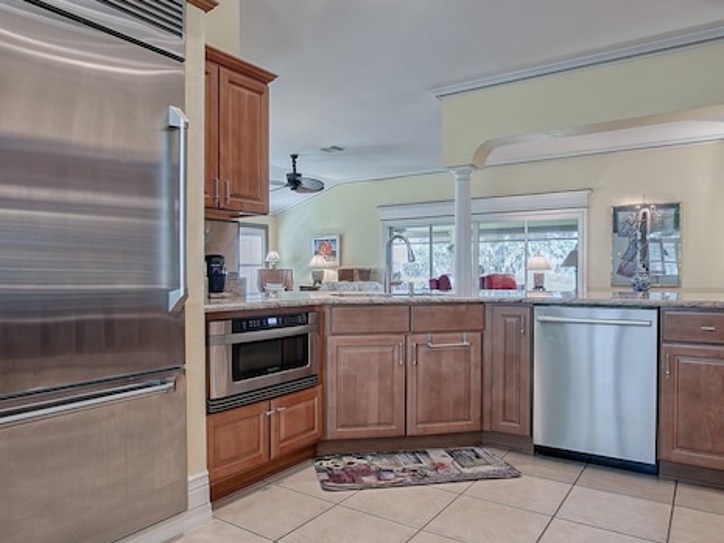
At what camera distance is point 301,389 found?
2.87m

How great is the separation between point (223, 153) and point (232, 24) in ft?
2.35

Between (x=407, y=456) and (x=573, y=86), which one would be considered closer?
(x=407, y=456)

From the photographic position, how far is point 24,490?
1.59 meters

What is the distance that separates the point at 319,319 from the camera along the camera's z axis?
302 cm

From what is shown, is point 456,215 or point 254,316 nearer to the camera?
point 254,316

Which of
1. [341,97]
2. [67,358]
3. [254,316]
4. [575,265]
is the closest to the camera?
[67,358]

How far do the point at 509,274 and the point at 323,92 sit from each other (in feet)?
13.4

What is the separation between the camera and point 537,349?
10.5 feet

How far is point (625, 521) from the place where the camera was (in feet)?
7.65

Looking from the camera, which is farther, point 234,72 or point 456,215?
point 456,215

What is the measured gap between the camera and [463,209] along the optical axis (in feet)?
14.3

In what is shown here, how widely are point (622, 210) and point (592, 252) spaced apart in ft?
1.95

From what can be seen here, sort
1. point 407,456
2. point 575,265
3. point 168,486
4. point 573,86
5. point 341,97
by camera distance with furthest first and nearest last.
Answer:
point 575,265 → point 341,97 → point 573,86 → point 407,456 → point 168,486

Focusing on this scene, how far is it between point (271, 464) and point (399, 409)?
32.9 inches

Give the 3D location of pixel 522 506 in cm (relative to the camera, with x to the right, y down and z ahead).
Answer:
(75, 111, 246)

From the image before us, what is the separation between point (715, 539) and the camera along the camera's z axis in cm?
219

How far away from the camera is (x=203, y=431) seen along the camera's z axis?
2.26 m

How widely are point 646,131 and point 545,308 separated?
3749mm

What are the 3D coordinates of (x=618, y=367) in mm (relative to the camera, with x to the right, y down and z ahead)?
(1414, 538, 2951)

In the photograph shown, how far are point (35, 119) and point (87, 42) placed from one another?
14.2 inches

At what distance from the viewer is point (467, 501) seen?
250 cm

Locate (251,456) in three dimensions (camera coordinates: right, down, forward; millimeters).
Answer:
(-551, 921, 2542)
